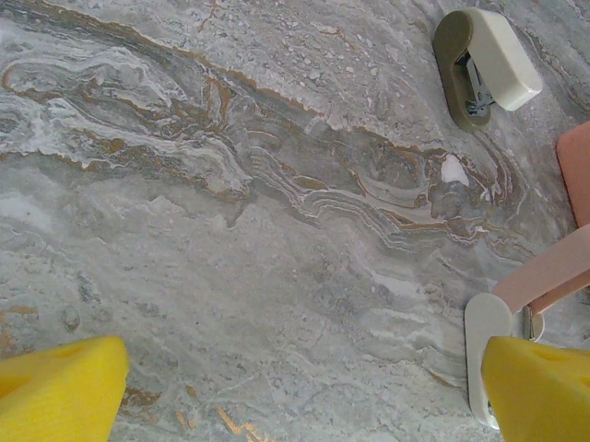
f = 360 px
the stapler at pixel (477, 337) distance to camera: 183mm.
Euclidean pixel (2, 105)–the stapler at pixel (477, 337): 223mm.
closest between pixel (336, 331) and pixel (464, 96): Pixel (336, 331).
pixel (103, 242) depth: 125mm.
